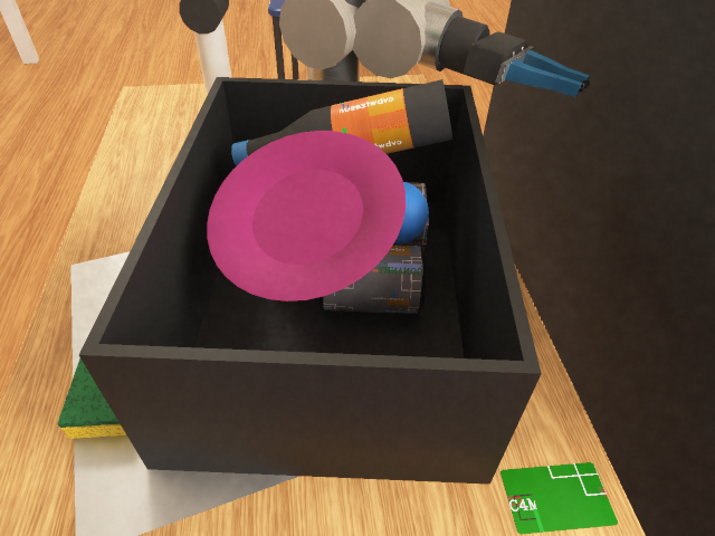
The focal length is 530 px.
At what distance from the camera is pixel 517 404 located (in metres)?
0.369

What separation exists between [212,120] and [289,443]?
36.2 centimetres

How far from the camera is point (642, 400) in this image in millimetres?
668

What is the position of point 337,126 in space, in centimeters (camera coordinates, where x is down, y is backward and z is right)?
(-14.1, -53.1, -2.0)

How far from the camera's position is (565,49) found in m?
0.785

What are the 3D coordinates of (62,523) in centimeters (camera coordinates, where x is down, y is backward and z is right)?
(20.8, -43.4, -24.1)

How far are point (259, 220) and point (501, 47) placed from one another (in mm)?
357

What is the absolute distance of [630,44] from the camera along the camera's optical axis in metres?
0.637

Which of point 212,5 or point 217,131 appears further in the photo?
point 212,5

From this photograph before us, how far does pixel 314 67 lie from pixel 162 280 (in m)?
0.388

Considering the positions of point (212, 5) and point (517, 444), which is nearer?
point (517, 444)

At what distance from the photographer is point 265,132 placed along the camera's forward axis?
0.668 meters

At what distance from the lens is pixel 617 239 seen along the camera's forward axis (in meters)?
0.695

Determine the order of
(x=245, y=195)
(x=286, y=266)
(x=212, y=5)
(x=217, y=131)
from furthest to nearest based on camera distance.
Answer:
(x=212, y=5) > (x=217, y=131) > (x=245, y=195) > (x=286, y=266)

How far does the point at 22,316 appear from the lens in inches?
57.20

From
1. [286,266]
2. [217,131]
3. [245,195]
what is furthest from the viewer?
[217,131]

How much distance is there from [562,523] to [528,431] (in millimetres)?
83

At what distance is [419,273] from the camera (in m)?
0.543

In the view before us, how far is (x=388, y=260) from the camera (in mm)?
548

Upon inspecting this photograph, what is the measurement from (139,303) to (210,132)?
0.244m

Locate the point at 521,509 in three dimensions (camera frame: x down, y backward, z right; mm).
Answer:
(204, -447, 138)

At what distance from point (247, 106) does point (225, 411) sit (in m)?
0.395
